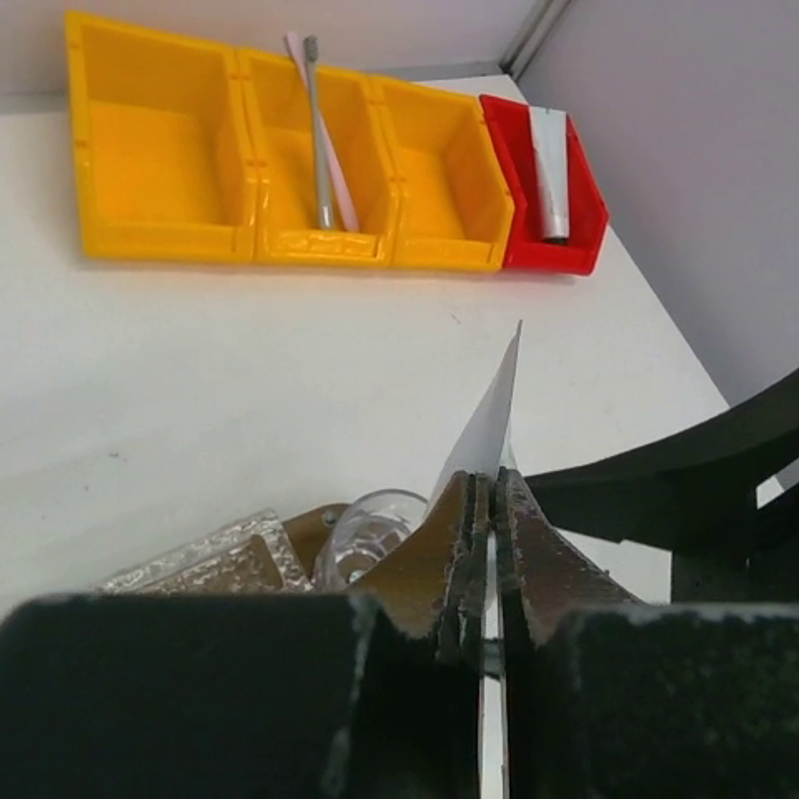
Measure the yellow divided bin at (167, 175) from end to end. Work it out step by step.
Actual span ~ 18.3 cm
Opposite edges: (157, 32), (169, 258)
Span in the image = sqrt((169 - 157)**2 + (258 - 32)**2) = 226 px
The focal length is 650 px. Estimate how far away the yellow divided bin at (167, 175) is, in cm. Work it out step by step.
Depth = focal length * actual span / span in the image = 650 * 18.3 / 226 = 52.6 cm
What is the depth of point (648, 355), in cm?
75.8
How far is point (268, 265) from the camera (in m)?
0.56
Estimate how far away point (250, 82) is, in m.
0.54
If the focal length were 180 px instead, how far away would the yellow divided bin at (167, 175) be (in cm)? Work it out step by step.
Depth = focal length * actual span / span in the image = 180 * 18.3 / 226 = 14.6 cm
